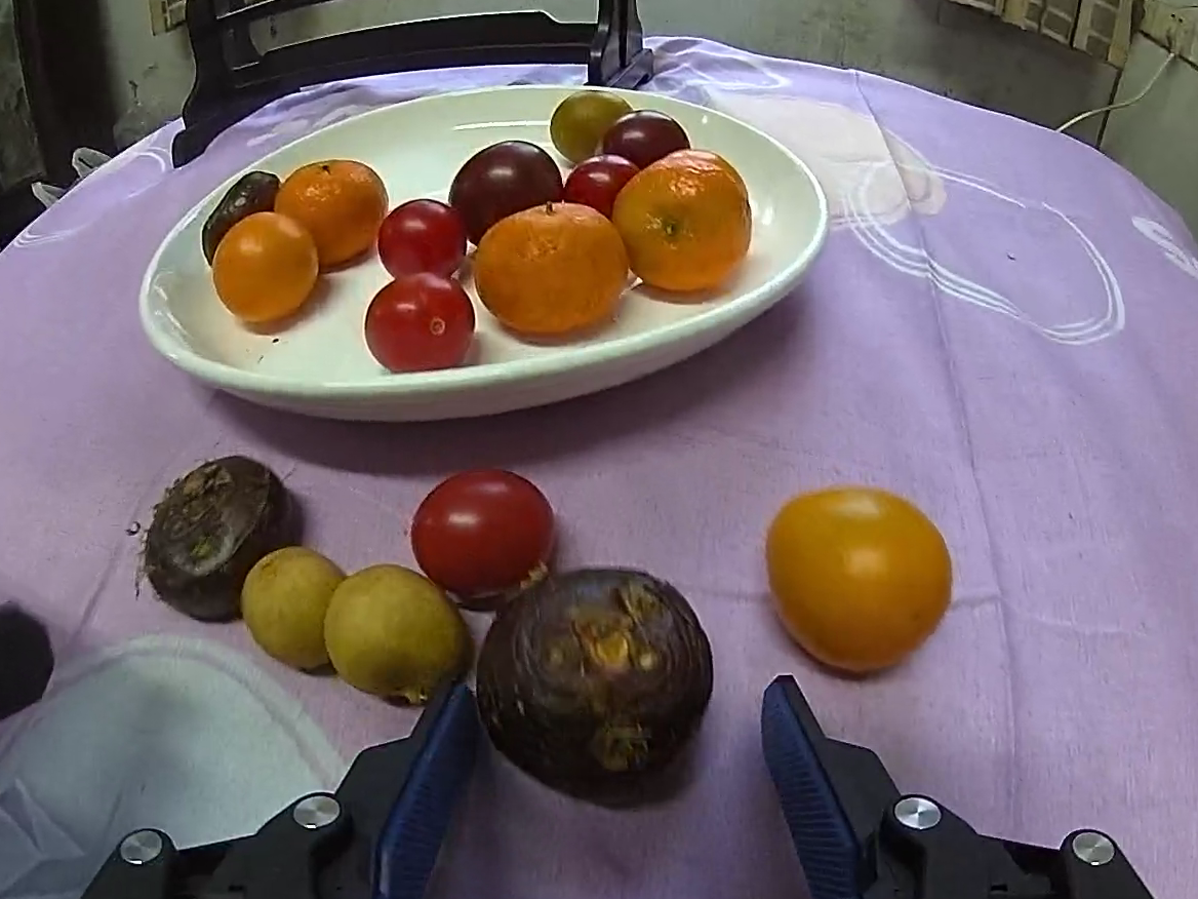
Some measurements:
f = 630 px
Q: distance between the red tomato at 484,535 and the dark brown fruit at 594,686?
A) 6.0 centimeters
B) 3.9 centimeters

B

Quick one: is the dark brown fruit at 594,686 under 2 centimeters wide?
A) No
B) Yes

A

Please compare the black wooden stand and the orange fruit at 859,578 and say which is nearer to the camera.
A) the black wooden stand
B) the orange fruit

B

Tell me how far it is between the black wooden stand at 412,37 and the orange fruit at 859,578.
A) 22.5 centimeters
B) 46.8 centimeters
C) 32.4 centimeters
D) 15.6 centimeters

B

